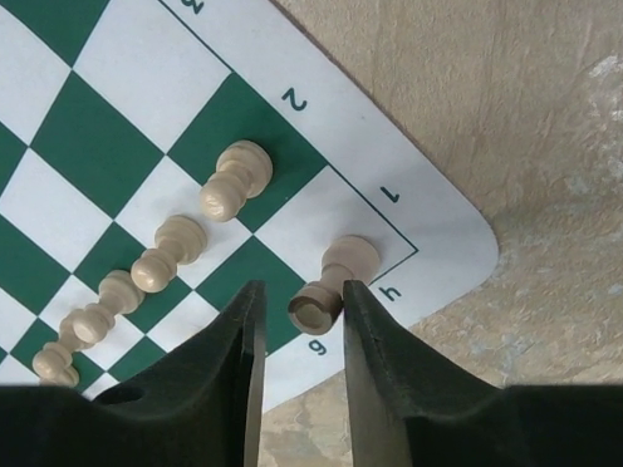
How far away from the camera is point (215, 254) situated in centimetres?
18.4

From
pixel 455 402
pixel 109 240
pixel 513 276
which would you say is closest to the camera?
pixel 455 402

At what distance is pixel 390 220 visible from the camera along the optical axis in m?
0.16

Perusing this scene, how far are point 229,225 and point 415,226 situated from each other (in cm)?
5.9

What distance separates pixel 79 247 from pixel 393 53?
134mm

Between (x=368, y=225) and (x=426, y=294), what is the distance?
2.9 cm

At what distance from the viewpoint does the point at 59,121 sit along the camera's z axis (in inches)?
6.81

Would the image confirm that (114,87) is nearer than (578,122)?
No

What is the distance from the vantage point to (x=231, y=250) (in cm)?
18.2

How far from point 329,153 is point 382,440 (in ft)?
0.32

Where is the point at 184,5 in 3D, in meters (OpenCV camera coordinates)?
(-0.034, -0.060, 0.143)

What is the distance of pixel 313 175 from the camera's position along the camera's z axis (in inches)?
6.27

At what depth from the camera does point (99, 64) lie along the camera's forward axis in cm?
15.9

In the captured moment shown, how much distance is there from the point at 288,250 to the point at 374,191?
0.04m

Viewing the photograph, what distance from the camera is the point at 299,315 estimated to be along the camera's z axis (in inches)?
5.69

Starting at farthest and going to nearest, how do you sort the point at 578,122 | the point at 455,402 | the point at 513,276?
the point at 513,276 → the point at 578,122 → the point at 455,402

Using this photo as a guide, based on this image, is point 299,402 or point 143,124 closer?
point 143,124

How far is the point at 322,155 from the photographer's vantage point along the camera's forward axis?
0.15 metres

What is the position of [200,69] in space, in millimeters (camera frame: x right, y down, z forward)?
(-31, -46, 151)

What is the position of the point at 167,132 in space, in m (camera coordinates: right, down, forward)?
(-0.043, -0.031, 0.165)

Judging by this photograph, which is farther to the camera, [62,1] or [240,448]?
[62,1]

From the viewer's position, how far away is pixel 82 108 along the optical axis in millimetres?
169

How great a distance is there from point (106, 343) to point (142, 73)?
0.394 feet
